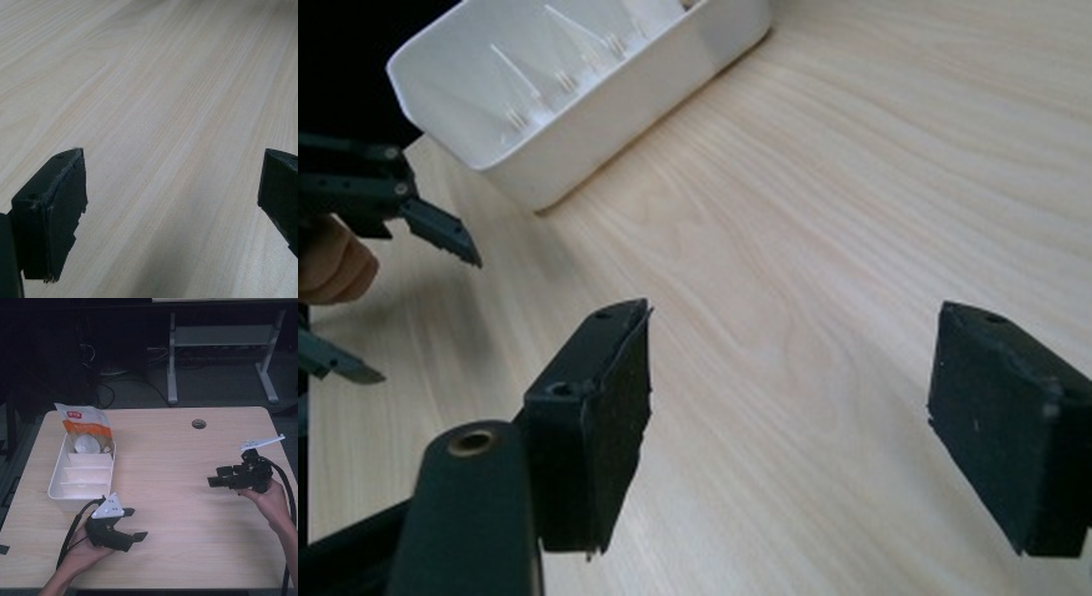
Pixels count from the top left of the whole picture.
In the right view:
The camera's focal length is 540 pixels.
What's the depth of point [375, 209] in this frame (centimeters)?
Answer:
27.3cm from the camera.
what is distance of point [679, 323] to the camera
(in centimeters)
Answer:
Roughly 25.7cm from the viewpoint.
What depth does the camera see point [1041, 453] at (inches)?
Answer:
I'd estimate 2.7in.
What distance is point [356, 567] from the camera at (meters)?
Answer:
Estimated at 0.064m.
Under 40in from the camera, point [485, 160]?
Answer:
Yes
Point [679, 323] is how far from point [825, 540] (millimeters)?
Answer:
I'd say 119mm.
